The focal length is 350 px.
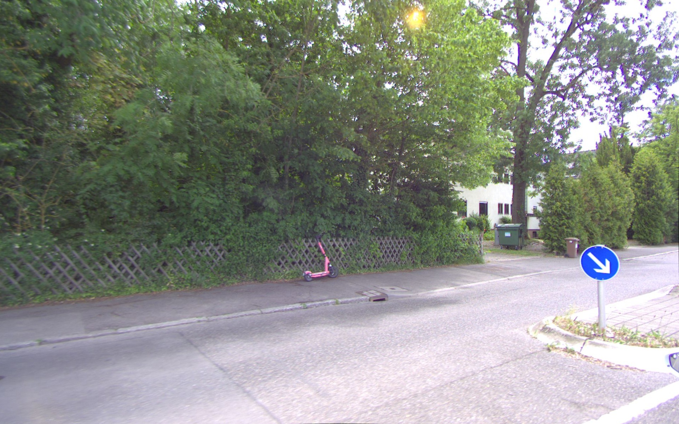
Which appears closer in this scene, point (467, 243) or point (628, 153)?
point (467, 243)

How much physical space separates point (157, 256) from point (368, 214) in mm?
7469

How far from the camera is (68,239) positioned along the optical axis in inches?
288

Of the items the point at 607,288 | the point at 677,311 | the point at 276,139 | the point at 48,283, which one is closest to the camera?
the point at 677,311

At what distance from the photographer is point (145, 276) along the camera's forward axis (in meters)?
7.37

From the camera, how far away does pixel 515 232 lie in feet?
64.5

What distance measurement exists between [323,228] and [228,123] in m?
3.70

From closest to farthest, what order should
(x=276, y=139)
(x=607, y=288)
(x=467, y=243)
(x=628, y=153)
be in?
(x=607, y=288), (x=276, y=139), (x=467, y=243), (x=628, y=153)

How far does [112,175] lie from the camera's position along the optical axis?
6713 millimetres

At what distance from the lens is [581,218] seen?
18454mm

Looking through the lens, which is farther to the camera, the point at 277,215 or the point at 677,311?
the point at 277,215

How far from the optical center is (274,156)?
377 inches

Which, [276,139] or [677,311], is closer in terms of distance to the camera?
[677,311]

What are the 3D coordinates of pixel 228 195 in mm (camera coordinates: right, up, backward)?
(-2845, 458, -8720)

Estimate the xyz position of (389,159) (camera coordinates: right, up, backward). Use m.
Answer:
(1.53, 1.69, -11.18)

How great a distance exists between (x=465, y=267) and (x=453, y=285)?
112 inches

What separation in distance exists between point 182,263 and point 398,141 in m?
8.44

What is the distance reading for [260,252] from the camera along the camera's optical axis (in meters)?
8.73

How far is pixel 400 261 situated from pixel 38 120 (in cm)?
997

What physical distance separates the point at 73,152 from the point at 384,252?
844 centimetres

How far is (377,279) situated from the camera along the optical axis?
9295mm

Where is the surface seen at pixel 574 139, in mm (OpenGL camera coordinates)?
(14799, 4601, -22188)

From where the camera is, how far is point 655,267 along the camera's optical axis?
38.8 feet
